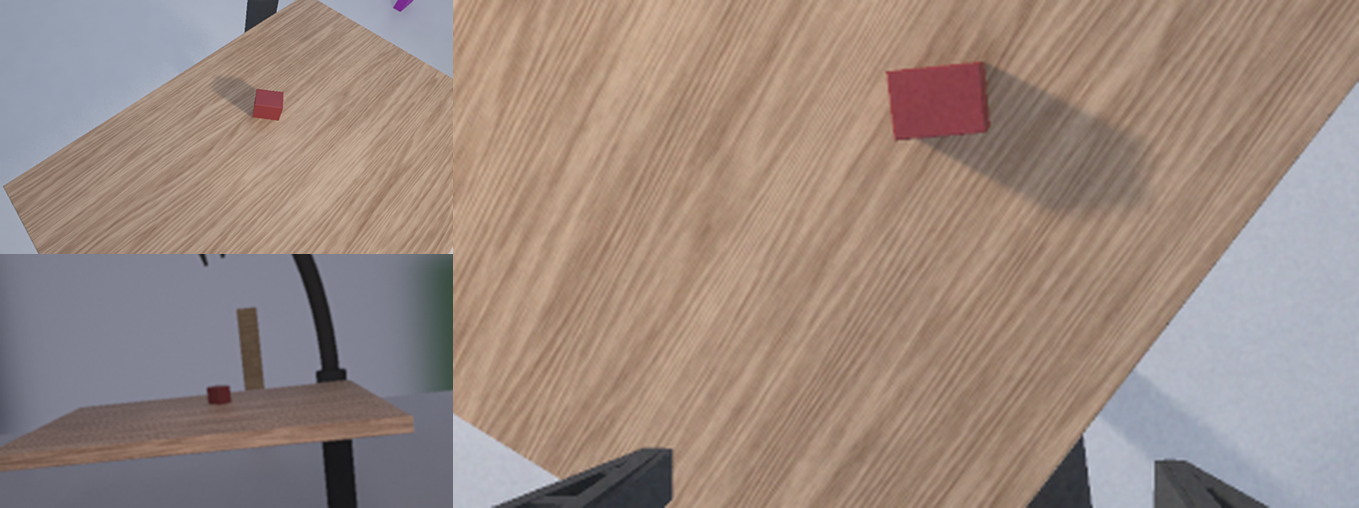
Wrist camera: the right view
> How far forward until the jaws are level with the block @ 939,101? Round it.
Still 29 centimeters.
